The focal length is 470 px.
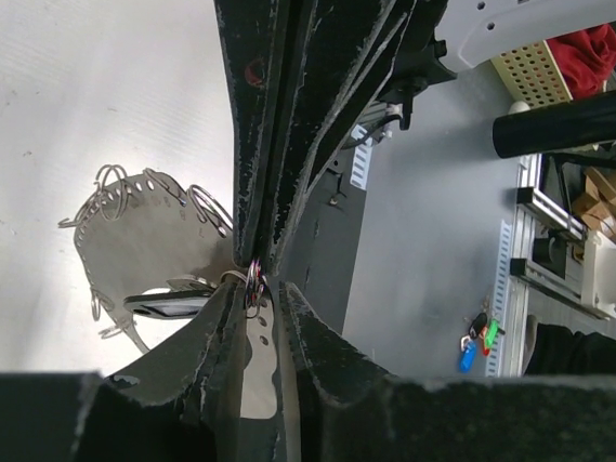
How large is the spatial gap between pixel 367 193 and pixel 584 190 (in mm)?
2964

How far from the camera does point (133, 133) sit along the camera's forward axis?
1.206 ft

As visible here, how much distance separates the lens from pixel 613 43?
0.86 meters

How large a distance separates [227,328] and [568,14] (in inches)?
15.58

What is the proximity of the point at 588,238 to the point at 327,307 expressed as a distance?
71.5cm

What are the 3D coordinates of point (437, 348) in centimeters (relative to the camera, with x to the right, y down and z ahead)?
(17.3, 15.9, 64.9)

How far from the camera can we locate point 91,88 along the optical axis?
34.6 centimetres

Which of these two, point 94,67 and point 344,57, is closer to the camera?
point 344,57

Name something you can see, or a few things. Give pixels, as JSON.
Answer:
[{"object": "keyring", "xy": [253, 286]}, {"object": "black-headed key", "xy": [164, 301]}]

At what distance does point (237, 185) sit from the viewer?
0.12 meters

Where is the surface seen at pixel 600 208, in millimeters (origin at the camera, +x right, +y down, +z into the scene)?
(1758, -136, 2987)

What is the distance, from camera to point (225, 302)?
0.12 m

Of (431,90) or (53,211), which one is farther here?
(431,90)

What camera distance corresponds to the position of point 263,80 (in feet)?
0.34

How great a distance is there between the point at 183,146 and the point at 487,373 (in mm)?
586

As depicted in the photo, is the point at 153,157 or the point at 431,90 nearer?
the point at 153,157

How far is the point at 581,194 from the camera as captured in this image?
9.966ft

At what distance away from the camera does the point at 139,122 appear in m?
0.37
